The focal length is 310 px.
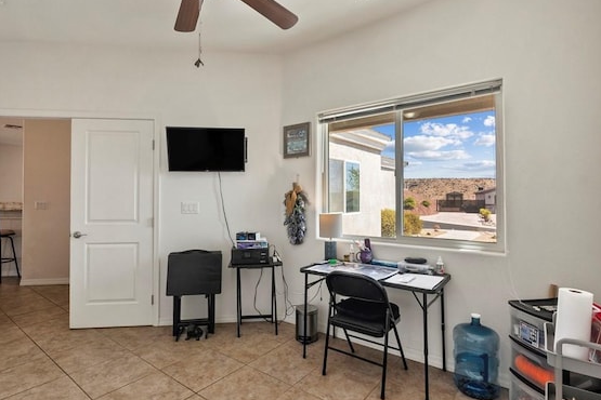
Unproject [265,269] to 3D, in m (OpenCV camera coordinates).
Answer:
(-0.39, 0.77, 3.43)

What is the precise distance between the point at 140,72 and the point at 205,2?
4.01 feet

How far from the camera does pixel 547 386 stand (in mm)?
1555

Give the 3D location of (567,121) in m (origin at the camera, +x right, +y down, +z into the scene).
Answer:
(1.73, -0.51, 2.02)

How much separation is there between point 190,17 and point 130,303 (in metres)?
2.82

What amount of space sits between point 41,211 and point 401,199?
17.2ft

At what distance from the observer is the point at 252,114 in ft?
11.2

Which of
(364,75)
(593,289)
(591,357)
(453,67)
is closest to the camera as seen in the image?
(591,357)

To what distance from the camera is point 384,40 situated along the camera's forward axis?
9.14ft

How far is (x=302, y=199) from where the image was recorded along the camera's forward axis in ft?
10.7

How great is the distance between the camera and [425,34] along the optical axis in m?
2.57

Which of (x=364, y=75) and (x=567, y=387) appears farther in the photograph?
(x=364, y=75)

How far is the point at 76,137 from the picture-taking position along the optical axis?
311 centimetres

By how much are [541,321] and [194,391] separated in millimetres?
2206

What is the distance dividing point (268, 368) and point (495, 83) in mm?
2781

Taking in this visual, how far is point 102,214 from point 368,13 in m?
3.27

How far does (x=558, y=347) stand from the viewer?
148 centimetres

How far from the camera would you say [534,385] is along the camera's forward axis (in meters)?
1.82

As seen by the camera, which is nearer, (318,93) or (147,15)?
(147,15)

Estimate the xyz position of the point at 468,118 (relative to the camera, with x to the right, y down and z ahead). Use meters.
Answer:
(1.35, -0.66, 2.49)

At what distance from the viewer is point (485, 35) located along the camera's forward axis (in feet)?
7.54

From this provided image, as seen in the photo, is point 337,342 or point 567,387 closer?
point 567,387

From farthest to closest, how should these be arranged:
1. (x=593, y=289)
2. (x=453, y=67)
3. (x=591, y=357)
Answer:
(x=453, y=67)
(x=593, y=289)
(x=591, y=357)
